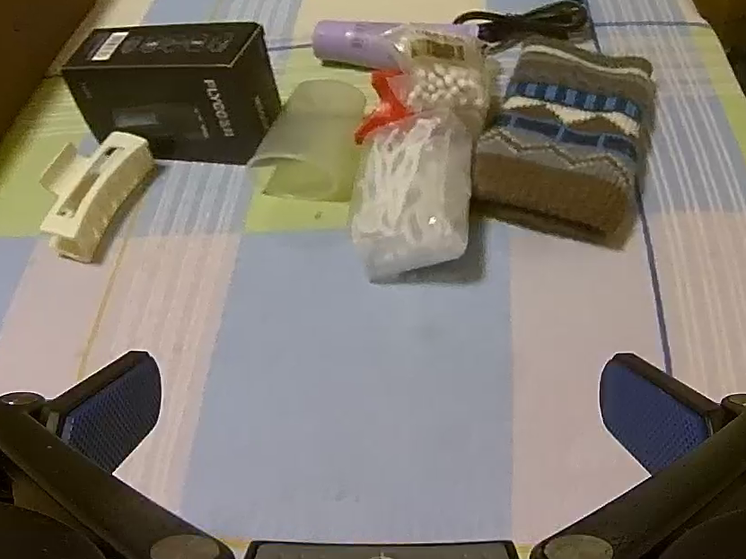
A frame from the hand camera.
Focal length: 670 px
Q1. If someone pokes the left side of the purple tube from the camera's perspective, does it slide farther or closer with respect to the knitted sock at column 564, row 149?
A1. closer

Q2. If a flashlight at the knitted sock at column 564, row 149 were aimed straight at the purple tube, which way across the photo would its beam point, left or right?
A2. left

